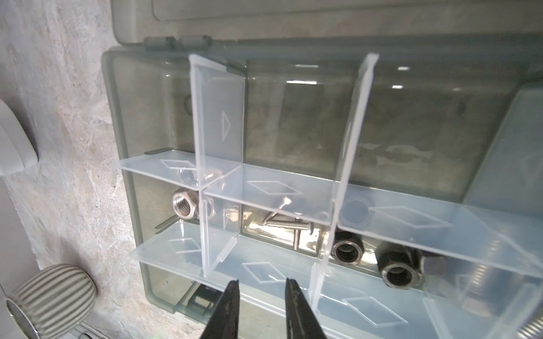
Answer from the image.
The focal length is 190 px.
<question>Sideways and up-down adjustment to point the claw at the case lid @ (232, 19)?</question>
<answer>Left by 1.8 cm, up by 12.2 cm.</answer>
<question>How far forward until the jaws are level with the case lid @ (232, 19)?</question>
<answer>9.8 cm.</answer>
